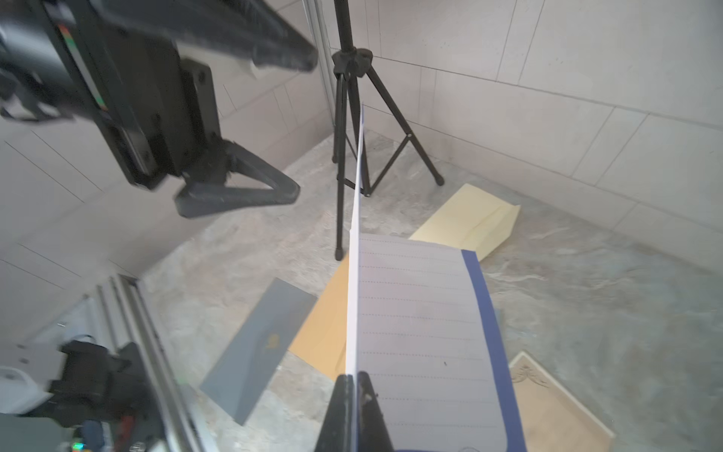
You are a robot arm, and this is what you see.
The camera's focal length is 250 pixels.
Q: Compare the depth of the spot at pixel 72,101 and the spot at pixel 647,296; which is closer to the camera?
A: The spot at pixel 72,101.
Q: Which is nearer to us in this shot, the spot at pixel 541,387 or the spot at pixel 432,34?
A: The spot at pixel 541,387.
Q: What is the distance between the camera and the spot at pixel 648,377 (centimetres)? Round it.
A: 34 cm.
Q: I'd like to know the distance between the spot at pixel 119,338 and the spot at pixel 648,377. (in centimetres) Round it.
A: 90 cm.
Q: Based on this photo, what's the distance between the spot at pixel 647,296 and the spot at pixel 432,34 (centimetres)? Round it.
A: 55 cm.
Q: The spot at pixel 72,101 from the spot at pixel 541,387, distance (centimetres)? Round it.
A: 54 cm.
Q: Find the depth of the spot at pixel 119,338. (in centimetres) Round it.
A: 52 cm.
